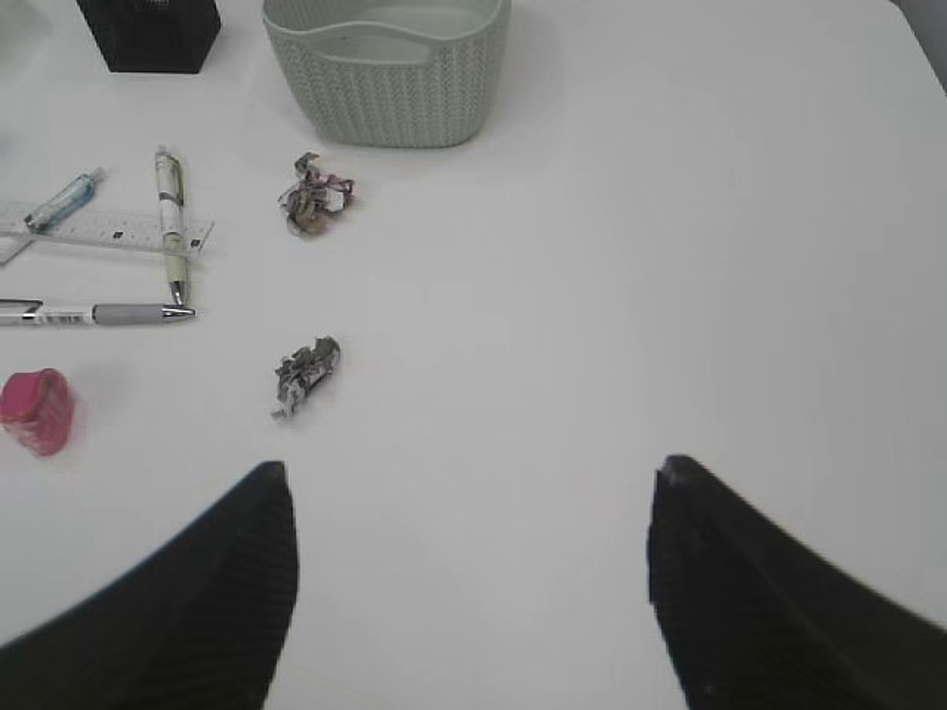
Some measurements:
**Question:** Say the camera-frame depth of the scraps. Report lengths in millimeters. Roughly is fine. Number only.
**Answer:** 388

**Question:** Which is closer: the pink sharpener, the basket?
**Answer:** pink sharpener

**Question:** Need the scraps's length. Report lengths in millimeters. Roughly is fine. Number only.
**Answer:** 46

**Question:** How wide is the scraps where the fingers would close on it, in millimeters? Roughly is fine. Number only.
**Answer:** 24

